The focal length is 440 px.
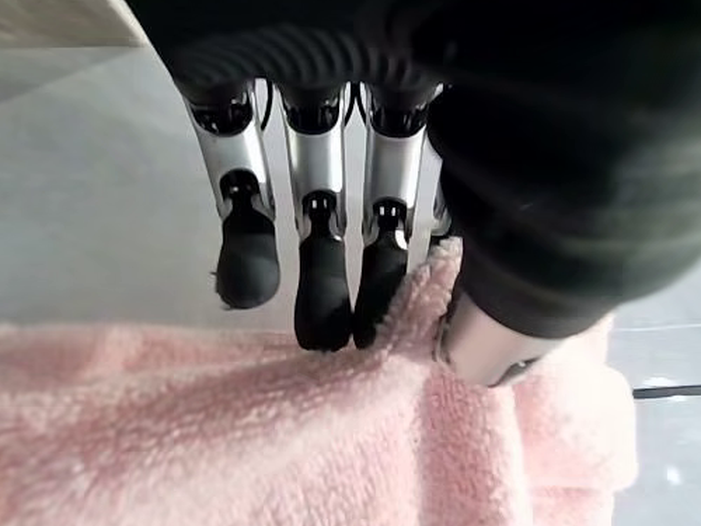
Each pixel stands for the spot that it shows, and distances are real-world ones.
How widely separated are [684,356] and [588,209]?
342 millimetres

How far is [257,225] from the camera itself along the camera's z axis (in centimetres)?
14.5

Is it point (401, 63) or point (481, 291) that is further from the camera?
point (481, 291)

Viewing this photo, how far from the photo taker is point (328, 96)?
0.105m

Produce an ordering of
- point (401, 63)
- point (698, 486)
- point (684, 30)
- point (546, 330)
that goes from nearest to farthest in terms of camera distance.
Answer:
point (684, 30) → point (401, 63) → point (546, 330) → point (698, 486)

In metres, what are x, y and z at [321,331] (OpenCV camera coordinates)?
(-0.009, 0.022, 0.139)

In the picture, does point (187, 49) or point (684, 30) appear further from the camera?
point (187, 49)

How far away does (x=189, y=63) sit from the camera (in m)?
0.076

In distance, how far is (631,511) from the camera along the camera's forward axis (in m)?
0.305

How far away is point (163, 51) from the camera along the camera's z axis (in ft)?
0.243

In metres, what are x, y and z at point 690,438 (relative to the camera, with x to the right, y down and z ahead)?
(0.246, 0.127, 0.311)

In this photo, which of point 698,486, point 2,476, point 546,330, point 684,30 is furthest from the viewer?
point 698,486

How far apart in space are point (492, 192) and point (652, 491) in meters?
0.359

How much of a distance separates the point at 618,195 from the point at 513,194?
1.3cm

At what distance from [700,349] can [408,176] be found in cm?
30.9

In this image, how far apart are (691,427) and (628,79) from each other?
1.221 feet

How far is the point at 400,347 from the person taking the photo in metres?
0.140

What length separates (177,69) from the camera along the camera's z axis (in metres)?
0.079

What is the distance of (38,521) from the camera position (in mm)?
140

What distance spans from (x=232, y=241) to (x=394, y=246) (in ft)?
0.172

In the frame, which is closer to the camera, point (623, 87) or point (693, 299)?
point (623, 87)

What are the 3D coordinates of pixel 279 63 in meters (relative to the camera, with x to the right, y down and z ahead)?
(-0.011, -0.031, 0.070)

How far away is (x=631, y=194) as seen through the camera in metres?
0.051
